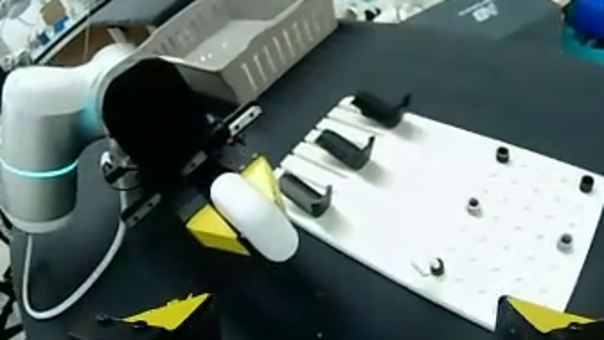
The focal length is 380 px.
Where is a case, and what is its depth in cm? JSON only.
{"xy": [254, 216], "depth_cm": 18.3}
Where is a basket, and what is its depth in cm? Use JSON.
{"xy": [299, 27], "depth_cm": 52.8}
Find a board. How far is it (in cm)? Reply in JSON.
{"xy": [495, 234], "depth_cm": 27.8}
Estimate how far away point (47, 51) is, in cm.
210.2
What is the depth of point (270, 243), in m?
0.187
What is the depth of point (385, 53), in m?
0.503
